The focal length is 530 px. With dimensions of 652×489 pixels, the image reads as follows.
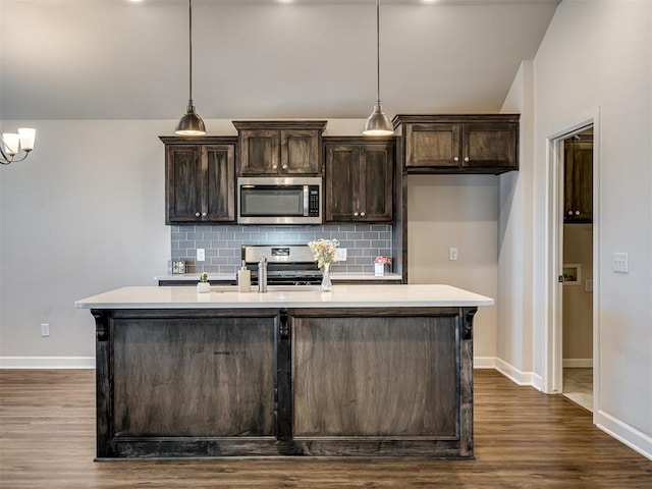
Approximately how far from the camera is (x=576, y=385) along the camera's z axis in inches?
183

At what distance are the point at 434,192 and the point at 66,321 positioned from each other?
3932 mm

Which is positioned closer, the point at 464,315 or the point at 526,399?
the point at 464,315

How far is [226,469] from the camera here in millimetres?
2965

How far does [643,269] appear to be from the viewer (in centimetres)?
313

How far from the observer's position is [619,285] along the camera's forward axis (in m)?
3.36

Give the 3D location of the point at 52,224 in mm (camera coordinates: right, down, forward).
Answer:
(-2769, -201, 5367)

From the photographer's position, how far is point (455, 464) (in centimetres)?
303

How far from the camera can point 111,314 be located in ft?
10.1

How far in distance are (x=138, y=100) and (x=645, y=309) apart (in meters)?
4.58

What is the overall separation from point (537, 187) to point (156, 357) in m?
3.37

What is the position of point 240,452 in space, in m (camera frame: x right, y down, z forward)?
(-0.50, 1.22, 3.10)

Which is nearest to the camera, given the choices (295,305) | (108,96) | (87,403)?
(295,305)

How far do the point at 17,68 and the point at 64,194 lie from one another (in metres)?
1.23

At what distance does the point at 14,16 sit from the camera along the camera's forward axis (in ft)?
14.5

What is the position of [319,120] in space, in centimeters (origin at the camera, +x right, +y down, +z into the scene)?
(-6, -117, 502)

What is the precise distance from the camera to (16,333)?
537 centimetres

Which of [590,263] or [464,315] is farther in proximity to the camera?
[590,263]

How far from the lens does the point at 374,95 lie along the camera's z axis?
201 inches

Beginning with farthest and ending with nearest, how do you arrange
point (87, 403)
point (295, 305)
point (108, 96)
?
1. point (108, 96)
2. point (87, 403)
3. point (295, 305)

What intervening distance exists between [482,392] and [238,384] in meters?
2.30

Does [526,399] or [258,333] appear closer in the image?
[258,333]

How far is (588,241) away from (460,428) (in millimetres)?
3023
